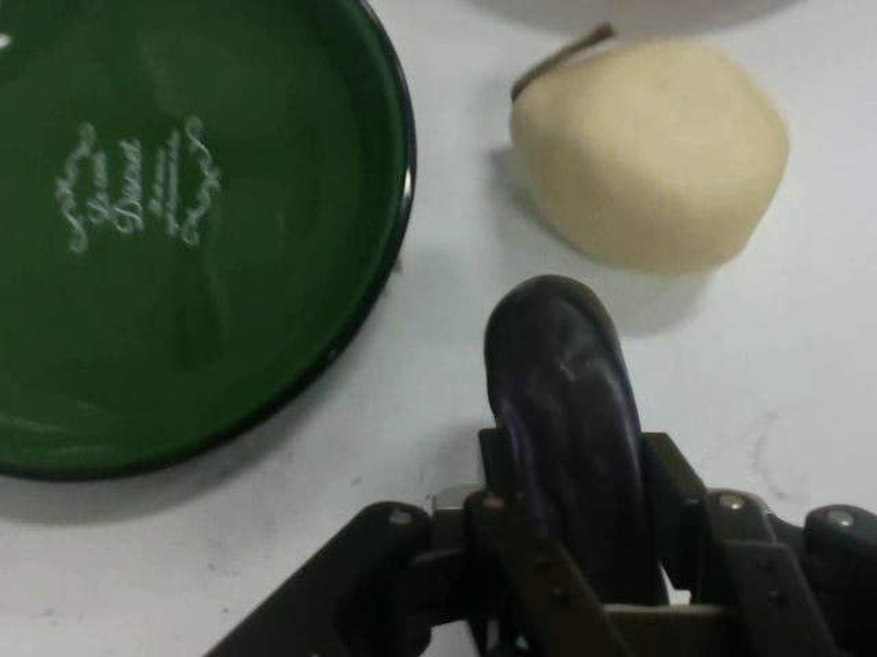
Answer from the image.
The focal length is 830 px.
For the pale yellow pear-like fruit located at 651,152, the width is 3.4 in.
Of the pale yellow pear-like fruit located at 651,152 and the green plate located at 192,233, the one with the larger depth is the green plate.
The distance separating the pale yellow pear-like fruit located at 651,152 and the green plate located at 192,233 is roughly 6.5 in.
